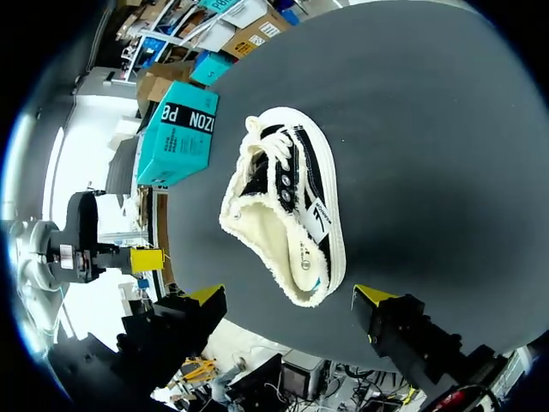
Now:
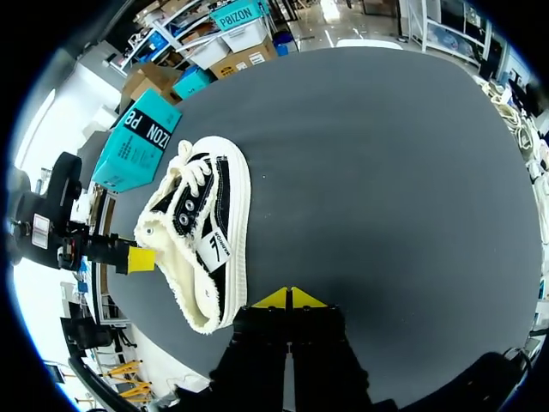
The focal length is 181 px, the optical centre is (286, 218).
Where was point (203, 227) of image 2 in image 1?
[305, 200]
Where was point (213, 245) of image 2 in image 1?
[316, 217]
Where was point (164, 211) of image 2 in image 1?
[263, 191]
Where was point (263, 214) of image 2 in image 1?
[351, 177]
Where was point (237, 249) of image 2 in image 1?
[333, 216]
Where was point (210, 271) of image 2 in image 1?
[318, 243]
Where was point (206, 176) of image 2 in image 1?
[290, 148]
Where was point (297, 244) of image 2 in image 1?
[389, 203]
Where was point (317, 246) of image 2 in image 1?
[408, 203]
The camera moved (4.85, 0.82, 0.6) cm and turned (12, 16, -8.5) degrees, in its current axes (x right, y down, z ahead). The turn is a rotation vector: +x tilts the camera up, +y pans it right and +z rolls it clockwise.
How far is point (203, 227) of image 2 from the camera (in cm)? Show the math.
In image 1: (305, 200)
Lens distortion: too large to triangulate
Depth: about 16.7 cm
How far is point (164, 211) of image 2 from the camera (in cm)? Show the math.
In image 1: (263, 191)
Lens distortion: too large to triangulate
Depth: about 13.5 cm
